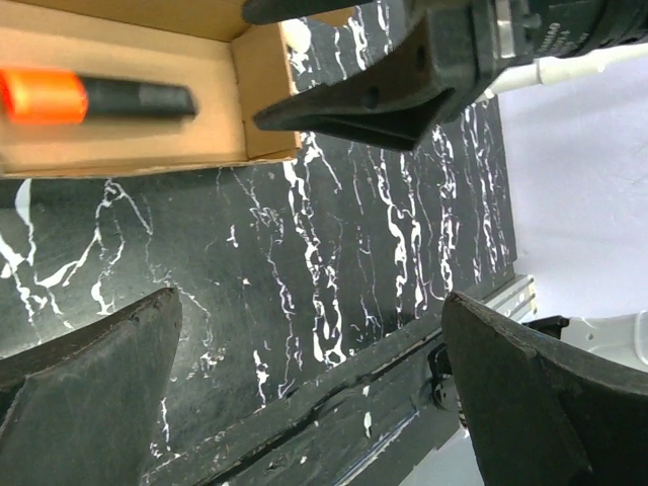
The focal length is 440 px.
[INFO] the orange-capped black marker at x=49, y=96 forward offset from the gripper tips along the gripper's pointing direction: 10.9 centimetres
[INFO] TCP lateral offset to the orange-capped black marker: left 12.8 centimetres
